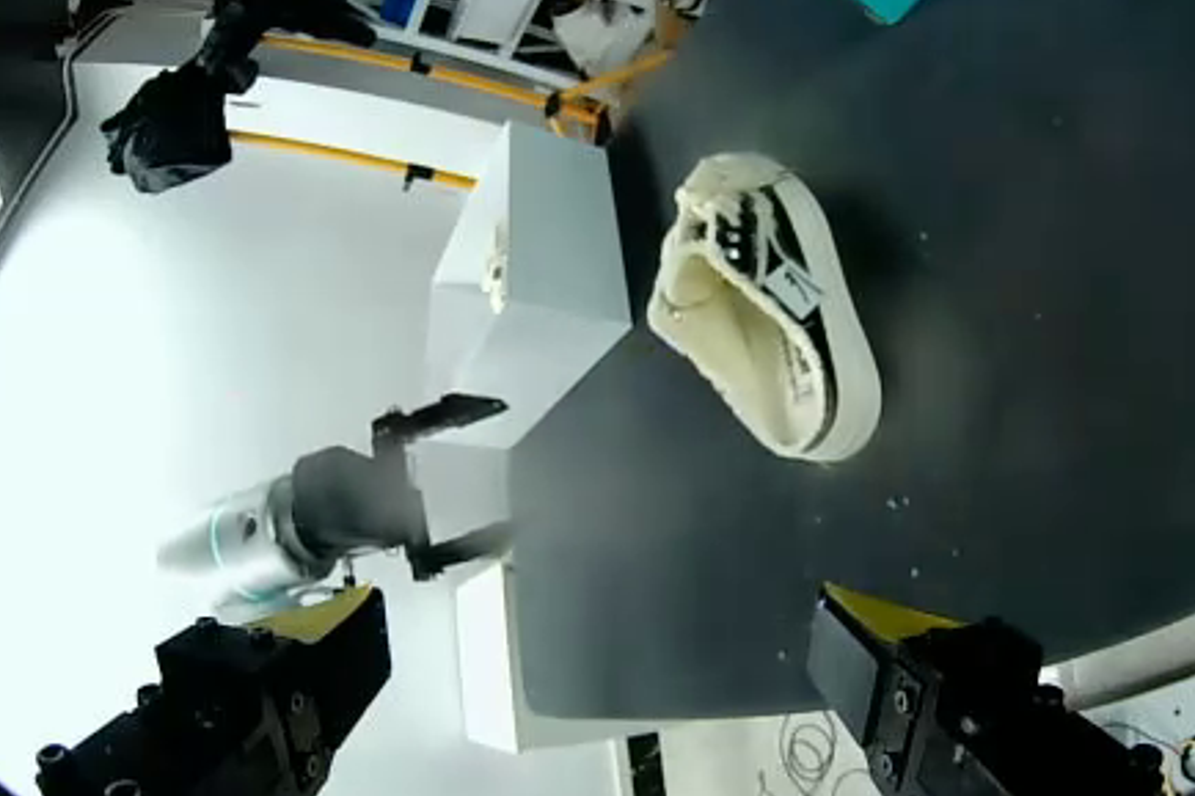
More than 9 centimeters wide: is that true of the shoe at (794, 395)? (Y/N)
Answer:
Y
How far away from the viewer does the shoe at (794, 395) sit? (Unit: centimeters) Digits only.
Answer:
35.7
